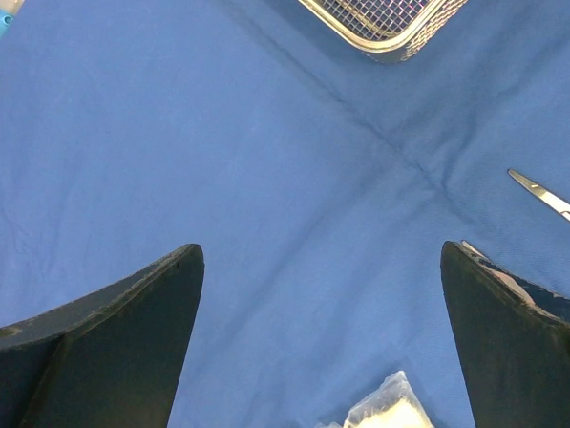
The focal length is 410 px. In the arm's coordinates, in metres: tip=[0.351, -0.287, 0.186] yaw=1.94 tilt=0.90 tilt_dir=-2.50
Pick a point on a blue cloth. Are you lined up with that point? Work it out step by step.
Blue cloth: pixel (177, 119)
Where the gripper would land if lowered straight down: (394, 218)
Gap right in the picture ~ -0.187 m
Gap up in the picture ~ 0.084 m
Picture right, in the arm's axes = (cos(yaw), sin(yaw)) = (cos(1.94), sin(1.94)) = (-0.361, 0.933)
Picture up, in the arm's axes = (-sin(yaw), cos(yaw)) = (-0.933, -0.361)
Move = gap right * picture right + gap up * picture up = -0.187 * (-0.361, 0.933) + 0.084 * (-0.933, -0.361) = (-0.011, -0.205) m
Goal = tip + move = (0.351, -0.287) + (-0.011, -0.205) = (0.340, -0.492) m
Length of the move = sqrt((-0.011)**2 + (-0.205)**2) = 0.205 m
Lined up (within 0.02 m)? 0.205 >= 0.02, so no
